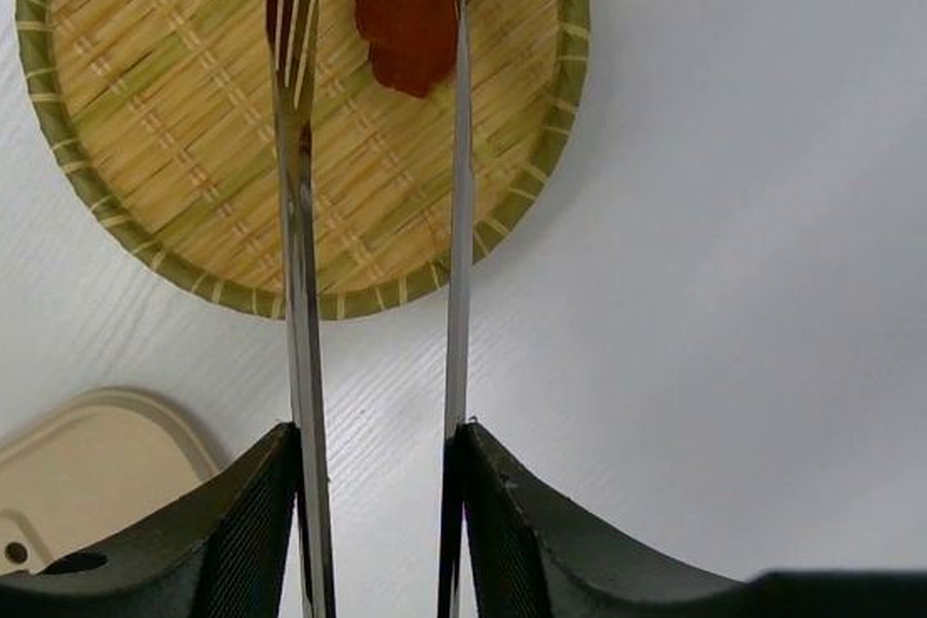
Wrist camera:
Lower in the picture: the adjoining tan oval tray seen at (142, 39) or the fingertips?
the fingertips
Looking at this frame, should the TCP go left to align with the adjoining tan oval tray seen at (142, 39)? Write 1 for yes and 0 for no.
1
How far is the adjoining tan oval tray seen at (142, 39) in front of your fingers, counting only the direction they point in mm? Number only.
132
